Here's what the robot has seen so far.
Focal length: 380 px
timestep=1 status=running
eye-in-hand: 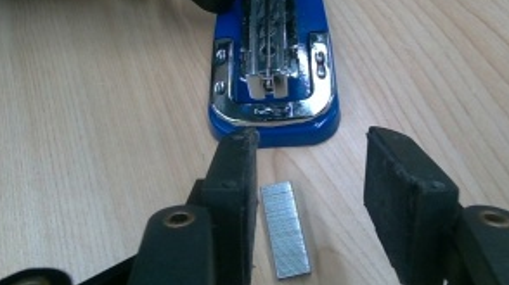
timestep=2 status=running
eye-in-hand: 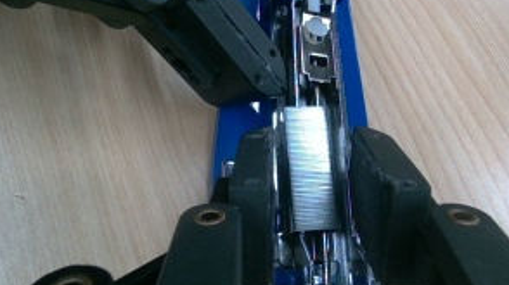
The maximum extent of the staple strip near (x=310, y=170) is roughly 3.0 centimeters.
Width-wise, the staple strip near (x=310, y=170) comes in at 1.0 centimeters.
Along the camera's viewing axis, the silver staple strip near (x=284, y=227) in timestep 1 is 14.2 centimeters out.
